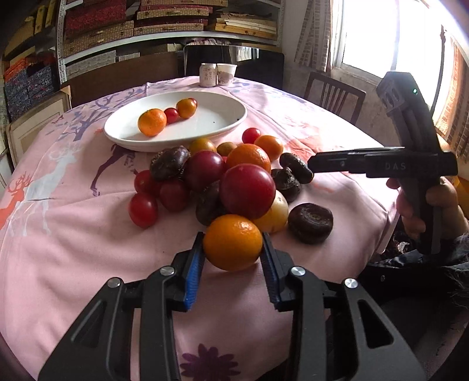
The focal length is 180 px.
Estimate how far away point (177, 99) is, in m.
0.368
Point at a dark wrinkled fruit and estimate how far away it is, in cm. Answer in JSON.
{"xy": [310, 221], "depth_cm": 13.6}
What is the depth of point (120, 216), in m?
0.156
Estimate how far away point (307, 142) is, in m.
0.294
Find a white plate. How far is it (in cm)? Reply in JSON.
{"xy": [219, 112], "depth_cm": 34.1}
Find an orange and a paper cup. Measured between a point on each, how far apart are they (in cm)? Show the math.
Orange: at (232, 240), depth ≈ 9.8 cm
Paper cup: at (227, 70), depth ≈ 54.1 cm
Difference in the image plane ≈ 46.5 cm
Depth difference = 54.1 − 9.8 = 44.3 cm
Total distance = √(difference in the image plane² + depth difference²) = √(46.5² + 44.3²) = 64.2 cm
